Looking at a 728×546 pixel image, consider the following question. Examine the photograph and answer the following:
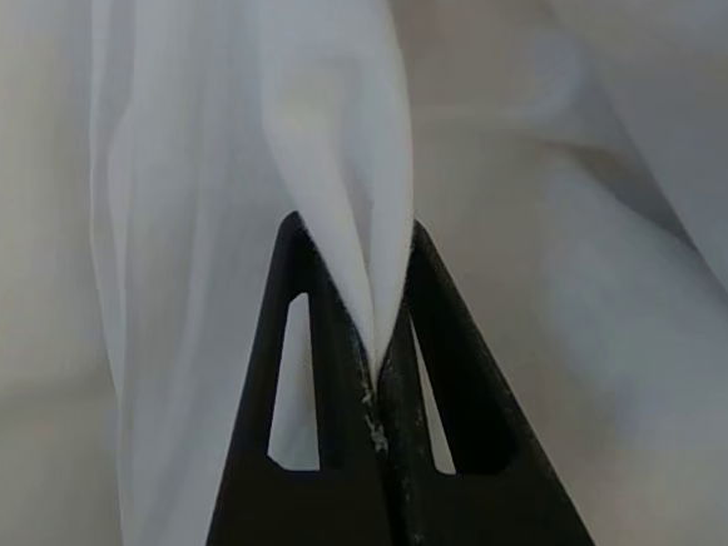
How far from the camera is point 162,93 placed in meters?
0.15

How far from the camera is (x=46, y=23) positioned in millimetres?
164

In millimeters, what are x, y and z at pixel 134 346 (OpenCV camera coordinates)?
(-42, 13, 146)

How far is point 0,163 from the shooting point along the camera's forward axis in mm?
154

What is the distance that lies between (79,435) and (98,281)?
2.9 centimetres

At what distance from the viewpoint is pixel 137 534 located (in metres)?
0.14

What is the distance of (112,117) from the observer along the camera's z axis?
0.16 metres

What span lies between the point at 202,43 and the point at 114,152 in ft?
0.09

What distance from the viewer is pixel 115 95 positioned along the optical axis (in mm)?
161

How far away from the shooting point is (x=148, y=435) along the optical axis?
14.6 centimetres

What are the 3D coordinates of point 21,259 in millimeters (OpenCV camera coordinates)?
(-66, -3, 150)

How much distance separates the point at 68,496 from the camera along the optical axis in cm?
14.2

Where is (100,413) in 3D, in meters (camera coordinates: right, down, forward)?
(-0.049, 0.026, 0.146)

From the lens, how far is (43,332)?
5.80 inches
